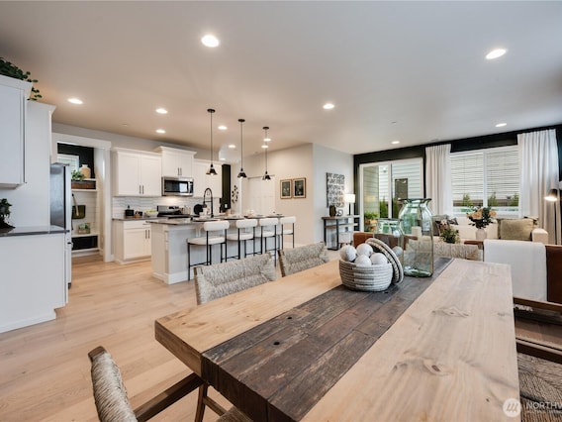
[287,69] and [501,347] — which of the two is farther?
[287,69]

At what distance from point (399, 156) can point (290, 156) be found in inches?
118

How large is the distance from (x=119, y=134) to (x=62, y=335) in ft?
14.9

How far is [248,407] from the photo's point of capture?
586mm

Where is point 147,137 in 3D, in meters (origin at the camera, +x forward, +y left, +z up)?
(5.96, 2.98, 1.65)

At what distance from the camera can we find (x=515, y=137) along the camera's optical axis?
19.2 ft

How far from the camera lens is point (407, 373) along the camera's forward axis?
64cm

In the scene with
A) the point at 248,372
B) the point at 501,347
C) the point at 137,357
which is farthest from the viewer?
the point at 137,357

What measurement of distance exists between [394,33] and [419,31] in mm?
210

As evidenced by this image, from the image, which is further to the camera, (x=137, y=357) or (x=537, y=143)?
(x=537, y=143)

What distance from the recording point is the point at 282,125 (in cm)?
510

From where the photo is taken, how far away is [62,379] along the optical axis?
5.89ft

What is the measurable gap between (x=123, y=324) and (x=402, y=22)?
148 inches

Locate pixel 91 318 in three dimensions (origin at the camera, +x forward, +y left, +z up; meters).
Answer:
(2.75, 1.96, -1.11)

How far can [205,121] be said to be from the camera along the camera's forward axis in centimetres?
480

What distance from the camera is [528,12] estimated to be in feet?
7.25

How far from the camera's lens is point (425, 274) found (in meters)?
1.47

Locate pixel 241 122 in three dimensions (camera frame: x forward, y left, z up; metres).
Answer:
(4.88, 0.71, 1.61)

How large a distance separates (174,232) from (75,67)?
2314 millimetres

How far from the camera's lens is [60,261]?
8.99 feet

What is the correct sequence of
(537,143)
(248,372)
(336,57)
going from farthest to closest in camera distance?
1. (537,143)
2. (336,57)
3. (248,372)

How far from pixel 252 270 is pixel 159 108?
3.74 meters

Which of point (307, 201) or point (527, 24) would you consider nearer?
point (527, 24)
